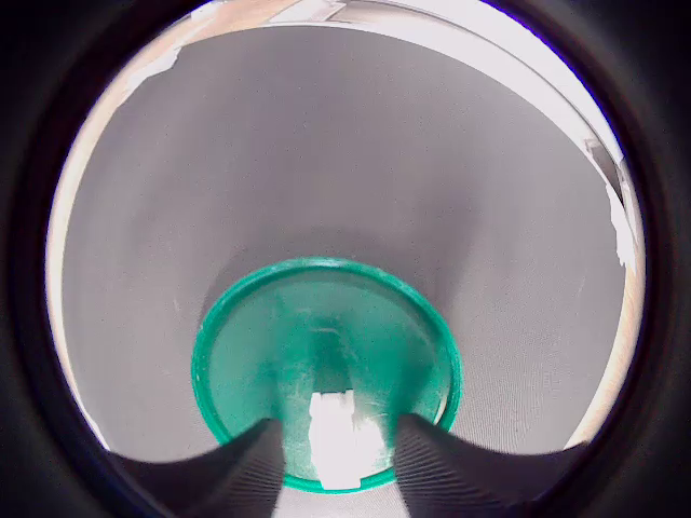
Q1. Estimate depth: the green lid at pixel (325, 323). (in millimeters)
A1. 82 millimeters

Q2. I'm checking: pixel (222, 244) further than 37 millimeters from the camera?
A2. Yes

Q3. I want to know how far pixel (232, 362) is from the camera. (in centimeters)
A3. 8.2 centimeters

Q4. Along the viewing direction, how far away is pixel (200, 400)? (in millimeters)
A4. 80 millimeters

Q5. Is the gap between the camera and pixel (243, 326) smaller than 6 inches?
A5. Yes

